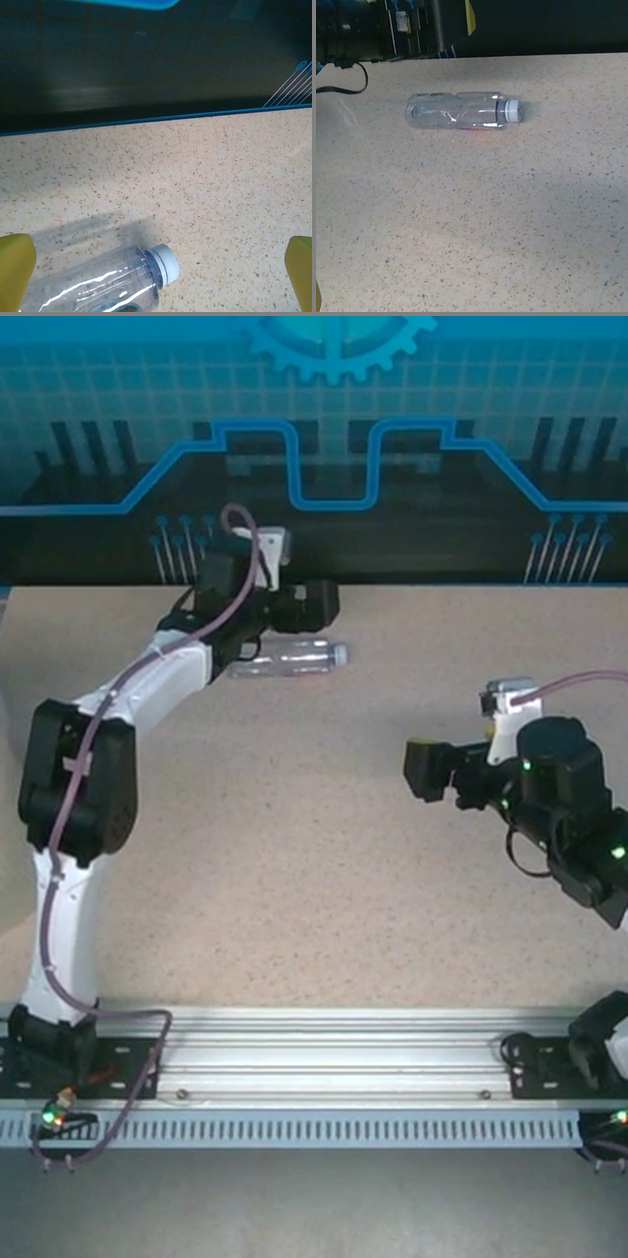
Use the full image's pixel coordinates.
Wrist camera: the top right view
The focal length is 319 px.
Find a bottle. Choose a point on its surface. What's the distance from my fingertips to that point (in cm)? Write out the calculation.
Where the fingertips would meet: at (475, 286), depth ~ 9.3 cm
Bottle: at (457, 112), depth ~ 47.5 cm
Forward = object depth - fingertip depth = 47.5 - 9.3 = 38.2 cm
Right of the fingertips ~ -2.1 cm
Down from the fingertips ~ -11.9 cm
Distance = sqrt(forward**2 + right**2 + down**2) = sqrt(38.2**2 + (-2.1)**2 + (-11.9)**2) = 40.1 cm
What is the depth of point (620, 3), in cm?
47.1
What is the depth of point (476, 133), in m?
0.494
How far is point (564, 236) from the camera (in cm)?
35.3
